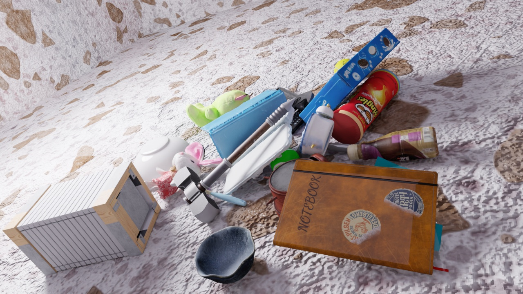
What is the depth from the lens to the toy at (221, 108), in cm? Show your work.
Edge pixels: (191, 120), (243, 91)
Actual size across the view ≈ 18.2 cm
Size in the image = sqrt((243 - 191)^2 + (120 - 91)^2) = 60 px
Focal length ≈ 370 px
Depth = focal length * actual size / size in the image = 370 * 18.2 / 60 = 112.2 cm
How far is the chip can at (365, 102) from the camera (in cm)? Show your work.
Edge pixels: (390, 70), (335, 139)
Actual size across the view ≈ 20.6 cm
Size in the image = sqrt((390 - 335)^2 + (139 - 70)^2) = 88 px
Depth = focal length * actual size / size in the image = 370 * 20.6 / 88 = 86.6 cm
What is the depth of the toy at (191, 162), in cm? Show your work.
Edge pixels: (160, 197), (220, 158)
Actual size across the view ≈ 17.7 cm
Size in the image = sqrt((220 - 160)^2 + (197 - 158)^2) = 72 px
Depth = focal length * actual size / size in the image = 370 * 17.7 / 72 = 91.0 cm
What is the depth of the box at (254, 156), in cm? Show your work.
Edge pixels: (222, 192), (291, 126)
Actual size across the view ≈ 21.7 cm
Size in the image = sqrt((291 - 222)^2 + (192 - 126)^2) = 95 px
Depth = focal length * actual size / size in the image = 370 * 21.7 / 95 = 84.5 cm
